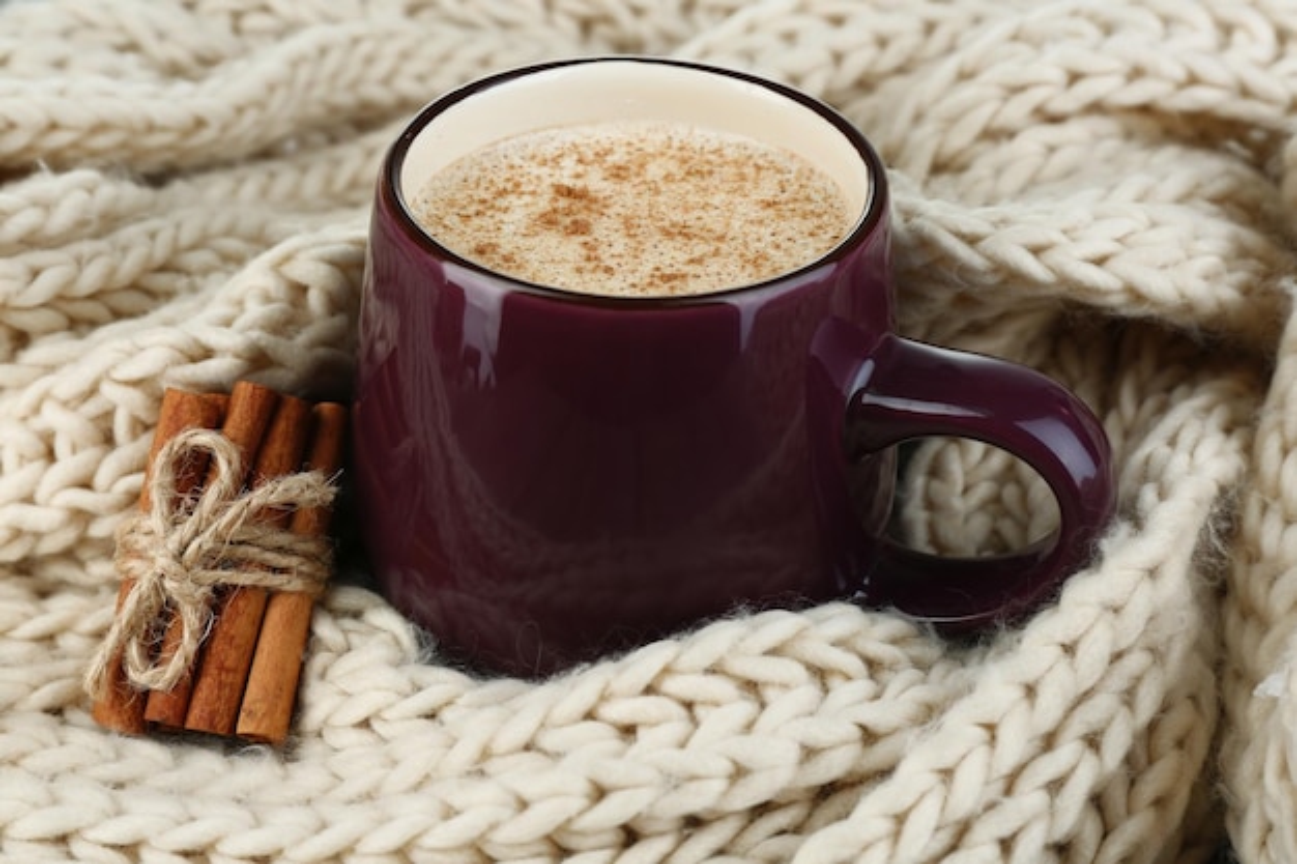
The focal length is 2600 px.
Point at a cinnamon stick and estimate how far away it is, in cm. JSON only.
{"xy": [249, 440], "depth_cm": 45.4}
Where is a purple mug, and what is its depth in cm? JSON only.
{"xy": [670, 413], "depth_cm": 41.1}
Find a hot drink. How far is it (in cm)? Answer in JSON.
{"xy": [637, 210], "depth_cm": 45.1}
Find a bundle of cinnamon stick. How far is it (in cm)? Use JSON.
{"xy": [237, 614], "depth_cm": 44.4}
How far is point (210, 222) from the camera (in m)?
0.51
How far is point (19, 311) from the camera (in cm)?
47.3
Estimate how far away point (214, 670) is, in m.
0.44
